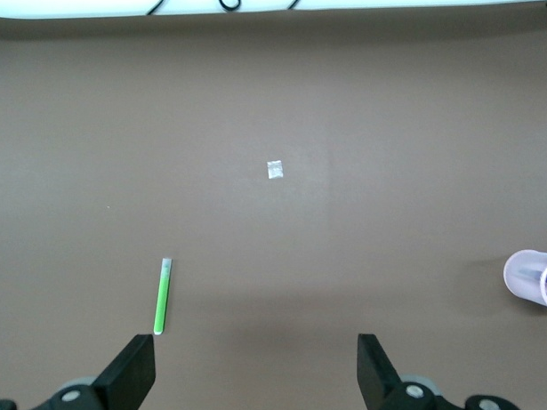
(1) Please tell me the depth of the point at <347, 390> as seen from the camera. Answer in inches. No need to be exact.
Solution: 23
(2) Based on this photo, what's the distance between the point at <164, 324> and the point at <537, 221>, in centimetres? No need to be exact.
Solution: 66
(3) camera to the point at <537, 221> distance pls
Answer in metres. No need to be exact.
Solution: 0.56
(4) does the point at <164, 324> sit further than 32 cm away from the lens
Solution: Yes.
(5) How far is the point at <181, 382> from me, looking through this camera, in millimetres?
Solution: 594
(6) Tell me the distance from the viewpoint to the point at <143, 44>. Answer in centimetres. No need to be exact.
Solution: 62
